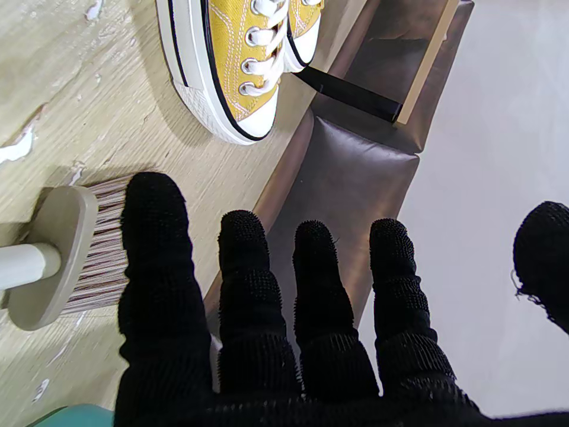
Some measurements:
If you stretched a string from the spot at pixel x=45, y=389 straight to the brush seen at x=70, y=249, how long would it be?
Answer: 137 mm
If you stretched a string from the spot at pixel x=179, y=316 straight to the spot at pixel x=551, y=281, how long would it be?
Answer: 86 mm
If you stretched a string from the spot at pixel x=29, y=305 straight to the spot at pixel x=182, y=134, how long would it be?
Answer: 152 mm
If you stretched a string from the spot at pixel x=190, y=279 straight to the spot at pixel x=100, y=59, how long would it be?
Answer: 142 mm
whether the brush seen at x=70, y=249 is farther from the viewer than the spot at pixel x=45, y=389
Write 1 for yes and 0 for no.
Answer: 0
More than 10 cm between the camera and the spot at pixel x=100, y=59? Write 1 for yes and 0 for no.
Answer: 1
